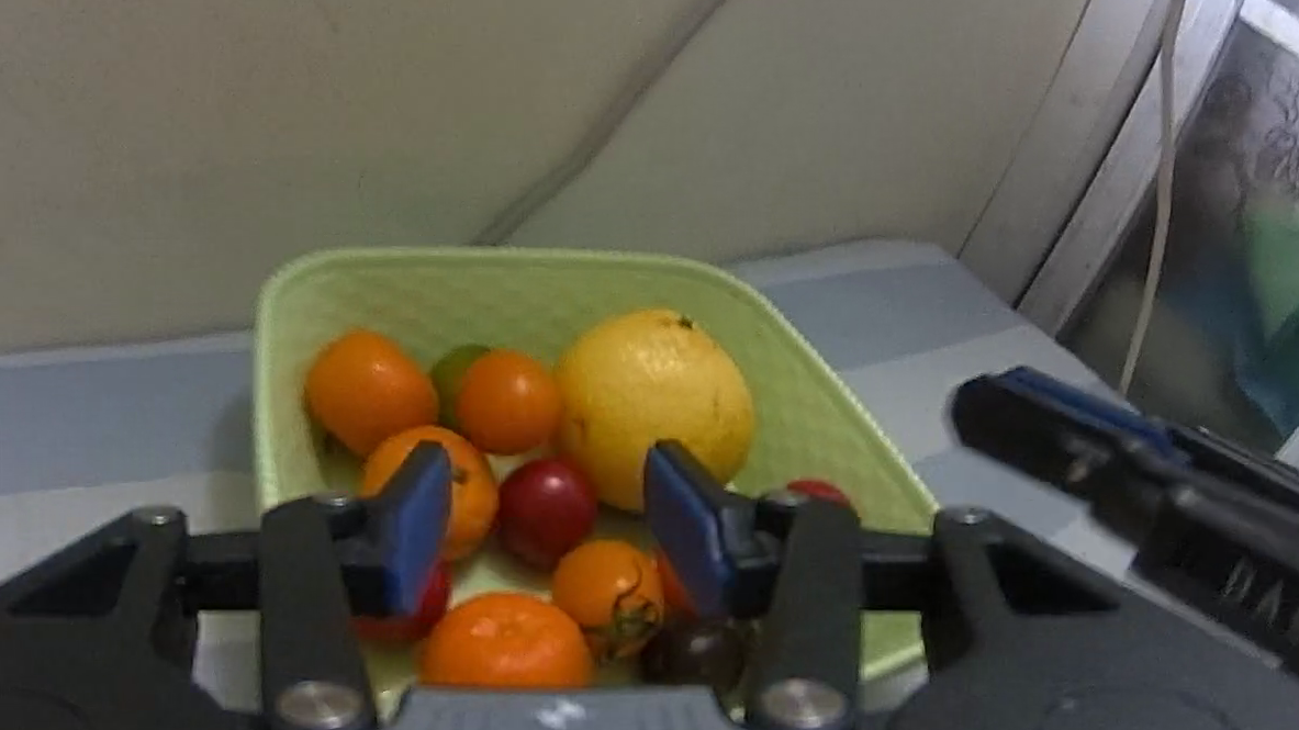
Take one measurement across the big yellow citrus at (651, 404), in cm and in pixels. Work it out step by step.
Actual size ≈ 6.2 cm
Edge pixels: (557, 439), (743, 372)
Apparent size = √((743 - 557)² + (439 - 372)²) = 198 px
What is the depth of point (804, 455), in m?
0.261
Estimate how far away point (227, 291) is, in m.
0.290
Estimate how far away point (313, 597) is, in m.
0.079
